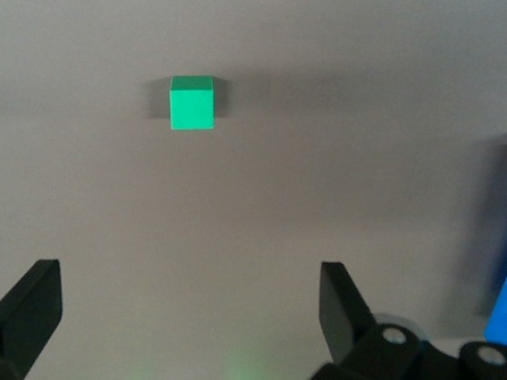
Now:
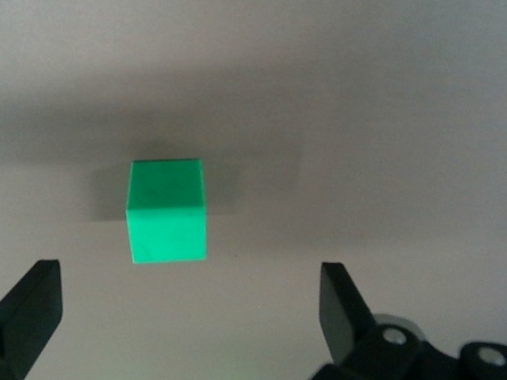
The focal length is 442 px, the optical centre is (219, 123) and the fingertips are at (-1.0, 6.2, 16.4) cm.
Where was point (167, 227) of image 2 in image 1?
[192, 101]
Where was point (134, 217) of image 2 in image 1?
[175, 94]
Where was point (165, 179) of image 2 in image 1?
[193, 79]
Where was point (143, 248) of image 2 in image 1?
[178, 118]
